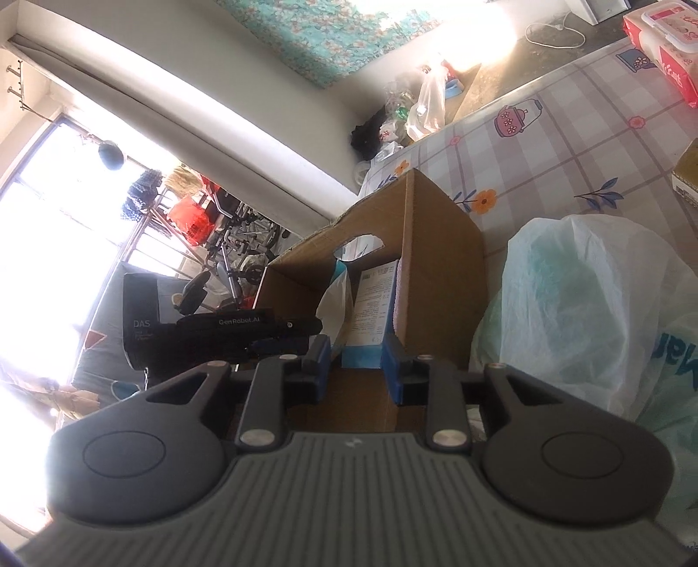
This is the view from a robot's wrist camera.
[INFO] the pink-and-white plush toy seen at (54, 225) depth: Pink-and-white plush toy not found.
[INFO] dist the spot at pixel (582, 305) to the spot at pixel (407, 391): 110 millimetres.
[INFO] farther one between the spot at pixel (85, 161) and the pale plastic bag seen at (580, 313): The spot at pixel (85, 161).
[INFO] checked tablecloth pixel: (567, 143)
